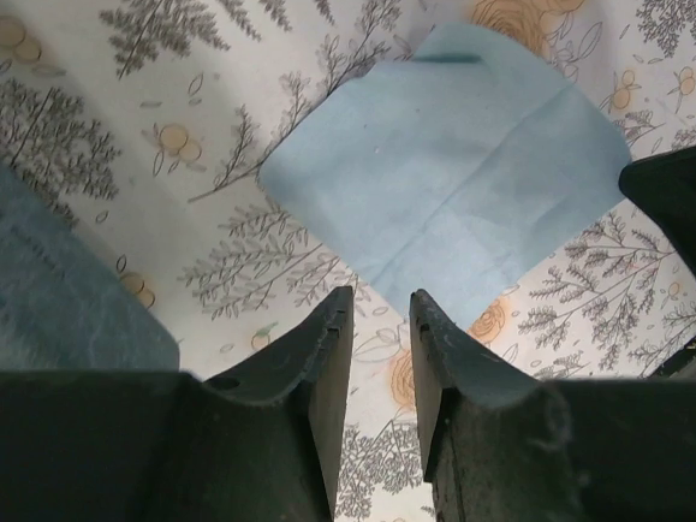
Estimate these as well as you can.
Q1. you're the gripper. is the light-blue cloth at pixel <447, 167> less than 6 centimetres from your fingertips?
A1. No

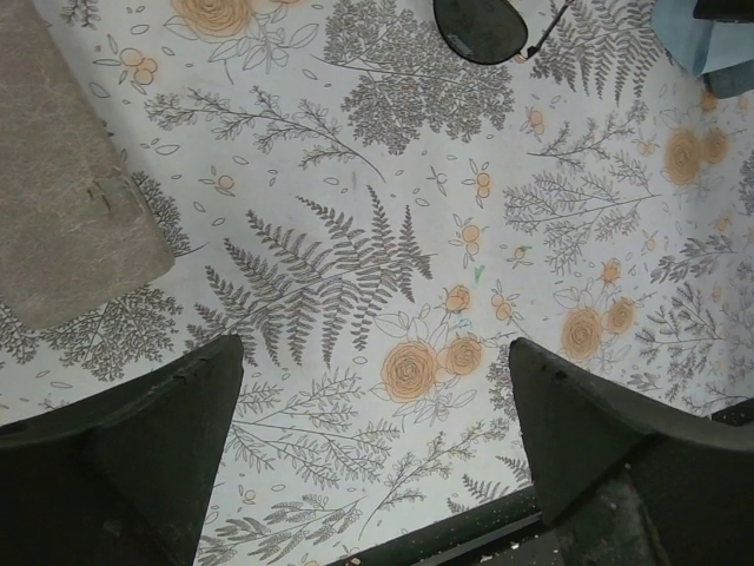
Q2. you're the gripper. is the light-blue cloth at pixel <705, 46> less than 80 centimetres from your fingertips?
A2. Yes

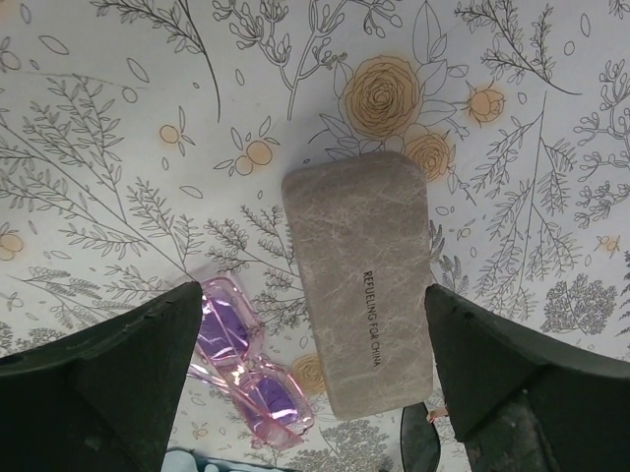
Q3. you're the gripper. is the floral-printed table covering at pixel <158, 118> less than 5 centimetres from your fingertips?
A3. No

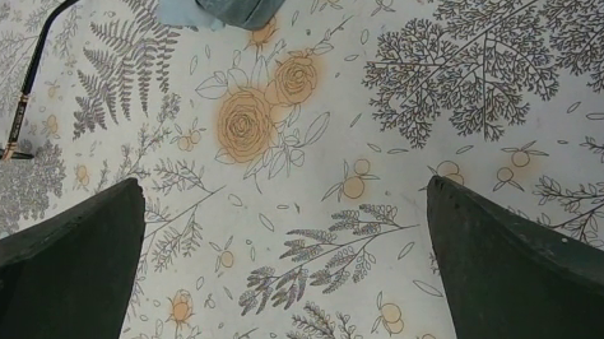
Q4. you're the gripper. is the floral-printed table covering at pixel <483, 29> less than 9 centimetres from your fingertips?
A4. No

